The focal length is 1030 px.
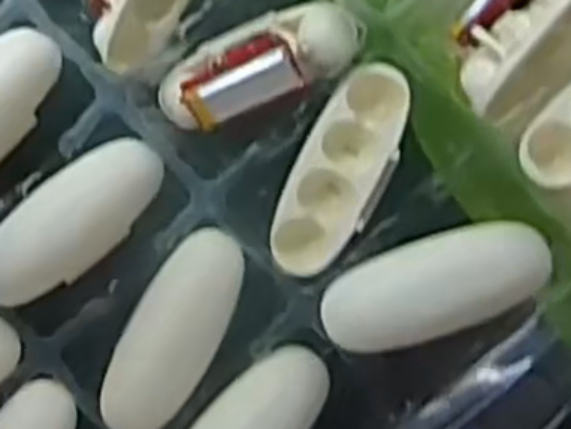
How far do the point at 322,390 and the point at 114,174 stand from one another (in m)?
0.093

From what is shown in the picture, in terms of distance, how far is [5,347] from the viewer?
1.034 feet

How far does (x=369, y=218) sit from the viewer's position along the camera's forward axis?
313mm

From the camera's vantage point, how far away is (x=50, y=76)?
321 mm

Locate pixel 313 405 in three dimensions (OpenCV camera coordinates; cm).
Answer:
(0.8, 5.9, 32.1)

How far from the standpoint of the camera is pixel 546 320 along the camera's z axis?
0.984 ft

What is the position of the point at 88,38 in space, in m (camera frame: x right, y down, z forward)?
(-0.063, -0.057, 0.324)

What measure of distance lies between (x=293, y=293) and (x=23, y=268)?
0.083 metres

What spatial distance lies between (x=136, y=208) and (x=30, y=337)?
5.2cm

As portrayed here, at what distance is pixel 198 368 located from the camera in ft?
1.033

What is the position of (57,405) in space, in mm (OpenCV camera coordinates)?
(-72, 60, 318)

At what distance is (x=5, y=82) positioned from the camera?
0.314 m

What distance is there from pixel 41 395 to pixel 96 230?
0.179 ft

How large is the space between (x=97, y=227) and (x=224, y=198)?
4.2 cm

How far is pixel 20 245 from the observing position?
1.009ft

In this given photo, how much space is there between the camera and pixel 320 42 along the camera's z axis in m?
0.313

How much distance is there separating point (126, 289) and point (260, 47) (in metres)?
0.085

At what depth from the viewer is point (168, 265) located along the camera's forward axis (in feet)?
1.030
